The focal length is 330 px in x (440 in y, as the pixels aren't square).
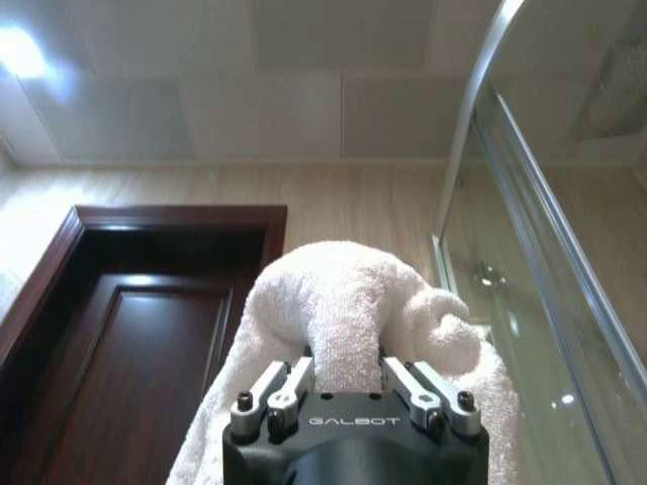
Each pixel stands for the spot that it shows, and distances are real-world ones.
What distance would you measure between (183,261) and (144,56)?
605 mm

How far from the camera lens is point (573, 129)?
121.1cm

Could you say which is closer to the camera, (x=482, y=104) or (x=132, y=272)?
(x=482, y=104)

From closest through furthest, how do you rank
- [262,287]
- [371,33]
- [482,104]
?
1. [262,287]
2. [482,104]
3. [371,33]

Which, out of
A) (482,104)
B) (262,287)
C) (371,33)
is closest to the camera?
(262,287)

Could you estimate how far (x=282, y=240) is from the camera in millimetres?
1165

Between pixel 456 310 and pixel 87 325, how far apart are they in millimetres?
1278

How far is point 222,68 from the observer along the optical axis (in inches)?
49.15

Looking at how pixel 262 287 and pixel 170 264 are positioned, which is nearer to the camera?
pixel 262 287

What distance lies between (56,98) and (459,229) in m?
1.633

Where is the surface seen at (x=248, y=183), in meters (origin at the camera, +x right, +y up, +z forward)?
(-0.331, 0.200, 1.384)

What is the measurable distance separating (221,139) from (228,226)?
14.62 inches

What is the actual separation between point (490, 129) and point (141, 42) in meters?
1.222

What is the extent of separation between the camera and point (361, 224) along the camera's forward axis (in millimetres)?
1203

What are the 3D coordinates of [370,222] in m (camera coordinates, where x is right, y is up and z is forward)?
(0.160, 0.066, 1.204)

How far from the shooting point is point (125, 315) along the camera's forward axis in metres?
1.130

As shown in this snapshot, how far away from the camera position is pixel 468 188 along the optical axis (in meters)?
0.950

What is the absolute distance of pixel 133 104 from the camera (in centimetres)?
135.6

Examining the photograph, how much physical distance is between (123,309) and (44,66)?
82.5cm

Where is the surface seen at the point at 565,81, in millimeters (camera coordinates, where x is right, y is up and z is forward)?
(821, 426, 1126)

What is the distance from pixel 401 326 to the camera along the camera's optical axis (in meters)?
0.207

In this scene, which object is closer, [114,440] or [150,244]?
[114,440]

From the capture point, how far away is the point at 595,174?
1.277 metres
